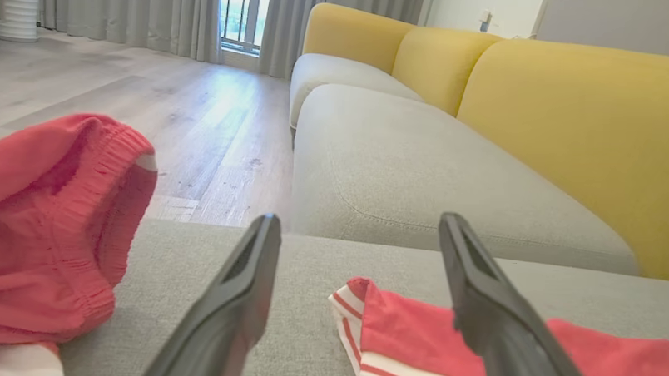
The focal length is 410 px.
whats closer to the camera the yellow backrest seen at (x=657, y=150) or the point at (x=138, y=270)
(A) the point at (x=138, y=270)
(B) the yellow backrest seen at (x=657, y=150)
(A) the point at (x=138, y=270)
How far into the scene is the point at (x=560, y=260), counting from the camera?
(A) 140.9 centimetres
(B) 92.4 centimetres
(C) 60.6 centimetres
(C) 60.6 centimetres
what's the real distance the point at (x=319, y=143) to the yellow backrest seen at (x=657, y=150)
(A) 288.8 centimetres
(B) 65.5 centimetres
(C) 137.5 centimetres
(B) 65.5 centimetres
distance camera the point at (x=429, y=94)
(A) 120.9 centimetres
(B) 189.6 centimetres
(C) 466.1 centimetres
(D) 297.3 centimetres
(B) 189.6 centimetres
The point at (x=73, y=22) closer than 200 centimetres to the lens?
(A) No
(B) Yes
(A) No
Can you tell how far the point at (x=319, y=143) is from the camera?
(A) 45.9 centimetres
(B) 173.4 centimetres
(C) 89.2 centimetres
(C) 89.2 centimetres
